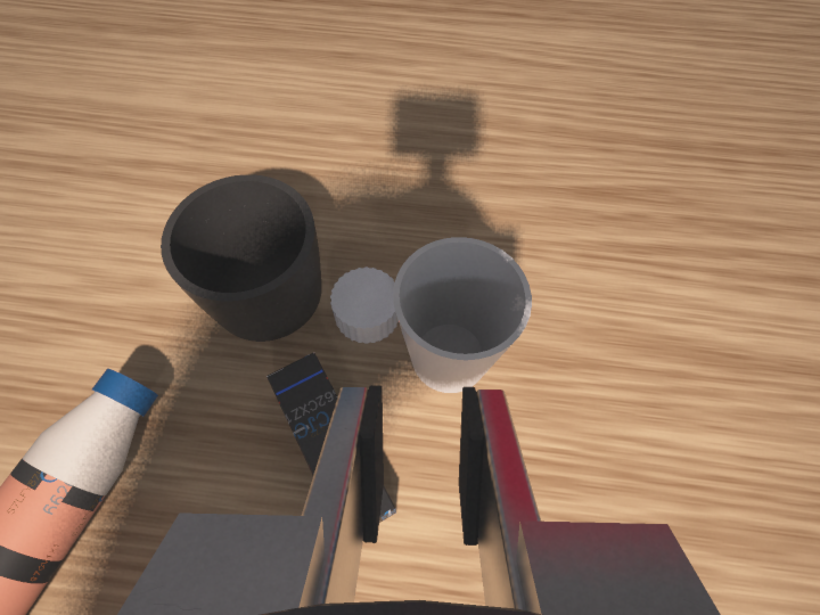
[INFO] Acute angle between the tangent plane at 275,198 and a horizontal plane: 87°
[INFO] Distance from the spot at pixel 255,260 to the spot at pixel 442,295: 0.13 m
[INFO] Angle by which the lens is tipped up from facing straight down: 26°
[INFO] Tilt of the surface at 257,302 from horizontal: 89°
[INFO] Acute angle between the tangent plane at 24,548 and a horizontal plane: 42°
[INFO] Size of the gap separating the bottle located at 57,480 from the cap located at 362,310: 0.11 m
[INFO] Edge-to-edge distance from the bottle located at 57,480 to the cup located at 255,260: 0.05 m
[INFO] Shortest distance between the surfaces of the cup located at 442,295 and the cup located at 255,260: 0.05 m
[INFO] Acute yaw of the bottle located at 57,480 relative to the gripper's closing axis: 67°
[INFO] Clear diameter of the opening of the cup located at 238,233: 0.07 m
